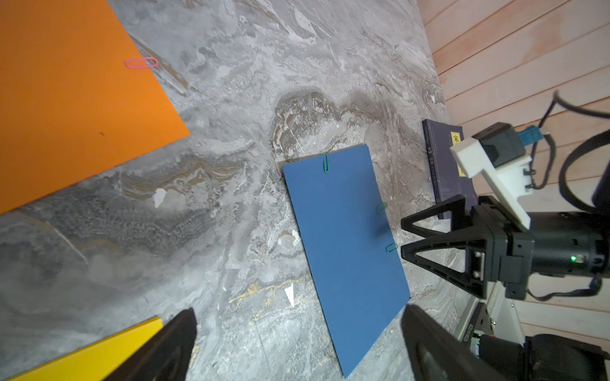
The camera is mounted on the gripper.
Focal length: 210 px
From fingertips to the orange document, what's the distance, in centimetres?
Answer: Roughly 16.9 cm.
